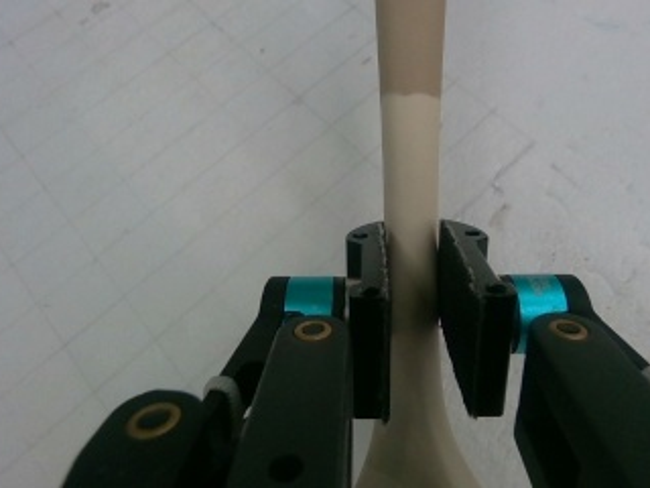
Comparing the beige wooden utensil @ <411, 153> with the point at <261, 192>, the object at greater depth is the point at <261, 192>.
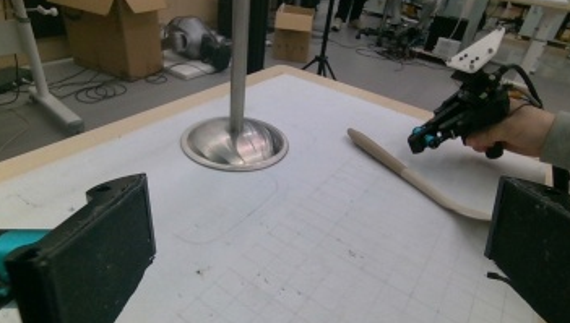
Comparing the point at <208, 200> with the spatula @ <414, 180>, the object at greater depth is the spatula @ <414, 180>.
